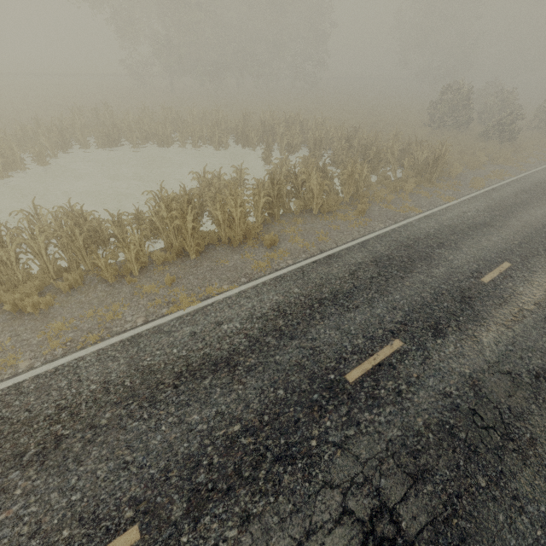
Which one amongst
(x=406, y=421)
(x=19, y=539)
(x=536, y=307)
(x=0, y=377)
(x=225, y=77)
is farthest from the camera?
(x=225, y=77)

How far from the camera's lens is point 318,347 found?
6184 mm

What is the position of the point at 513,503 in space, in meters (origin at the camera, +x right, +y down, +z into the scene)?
(3.74, 3.60, 4.25)

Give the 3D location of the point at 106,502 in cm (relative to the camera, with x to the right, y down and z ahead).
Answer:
(-242, 334, 397)

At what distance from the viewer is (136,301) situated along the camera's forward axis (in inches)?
289

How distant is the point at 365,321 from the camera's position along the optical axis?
6852 mm

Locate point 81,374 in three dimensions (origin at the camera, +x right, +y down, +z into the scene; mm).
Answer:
(-3864, 2057, 5508)

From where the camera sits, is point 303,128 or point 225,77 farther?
point 225,77

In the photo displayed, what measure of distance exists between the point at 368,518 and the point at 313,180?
10.3 m

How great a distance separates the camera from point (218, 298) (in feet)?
24.2

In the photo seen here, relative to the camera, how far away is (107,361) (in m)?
5.77

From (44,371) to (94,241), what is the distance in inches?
194

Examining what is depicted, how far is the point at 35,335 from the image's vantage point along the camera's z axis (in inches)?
251

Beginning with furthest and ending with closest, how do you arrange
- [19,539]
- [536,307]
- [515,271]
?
[515,271], [536,307], [19,539]

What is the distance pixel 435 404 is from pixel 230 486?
404 centimetres

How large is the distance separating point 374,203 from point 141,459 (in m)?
12.5

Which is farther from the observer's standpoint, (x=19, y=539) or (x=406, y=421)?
(x=406, y=421)

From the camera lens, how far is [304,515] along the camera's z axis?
3975 millimetres

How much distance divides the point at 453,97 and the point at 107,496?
1230 inches

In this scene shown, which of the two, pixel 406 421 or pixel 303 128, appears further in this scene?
pixel 303 128
